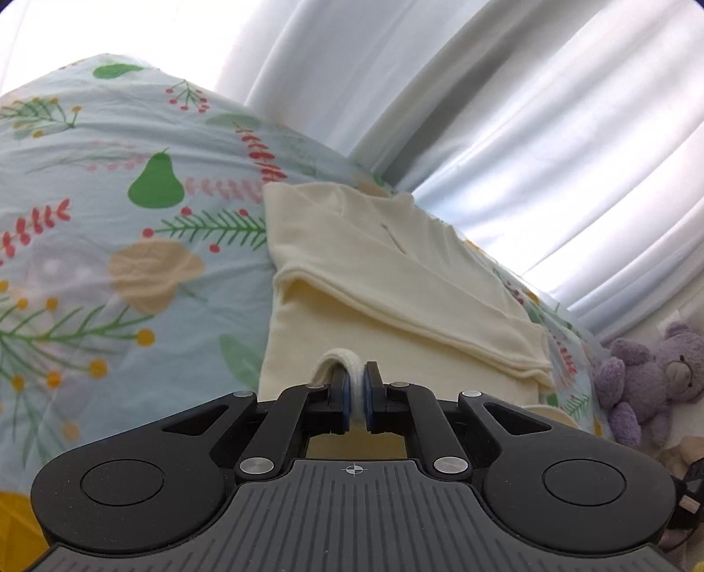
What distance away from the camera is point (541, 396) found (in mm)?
410

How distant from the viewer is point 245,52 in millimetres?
382

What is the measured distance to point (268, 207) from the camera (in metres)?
0.311

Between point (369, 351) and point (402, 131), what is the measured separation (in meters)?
0.354

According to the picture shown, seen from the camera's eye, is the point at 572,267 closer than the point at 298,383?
No

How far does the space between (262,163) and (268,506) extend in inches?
15.29

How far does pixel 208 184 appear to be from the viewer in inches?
11.95

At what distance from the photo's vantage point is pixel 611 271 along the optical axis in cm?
59.3

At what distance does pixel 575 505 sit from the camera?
0.134 feet

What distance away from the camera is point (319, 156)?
0.439 m

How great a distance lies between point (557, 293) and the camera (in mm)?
684

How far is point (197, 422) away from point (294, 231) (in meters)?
0.241

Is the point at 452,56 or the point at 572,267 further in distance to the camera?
the point at 572,267

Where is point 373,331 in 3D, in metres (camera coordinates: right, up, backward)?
(0.019, -0.038, -0.304)

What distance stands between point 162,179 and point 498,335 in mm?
439

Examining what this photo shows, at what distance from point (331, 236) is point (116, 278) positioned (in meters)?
0.207

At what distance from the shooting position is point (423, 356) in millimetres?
323

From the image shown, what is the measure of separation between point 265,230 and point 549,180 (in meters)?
0.504

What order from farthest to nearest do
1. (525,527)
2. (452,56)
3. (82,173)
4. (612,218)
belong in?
(612,218), (452,56), (82,173), (525,527)

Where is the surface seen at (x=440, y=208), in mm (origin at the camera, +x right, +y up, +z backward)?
(162, 153, -584)

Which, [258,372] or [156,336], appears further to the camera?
[258,372]

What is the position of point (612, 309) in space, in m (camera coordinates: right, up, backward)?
(0.714, -0.052, -0.698)

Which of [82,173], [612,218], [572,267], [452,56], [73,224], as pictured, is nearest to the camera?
[73,224]
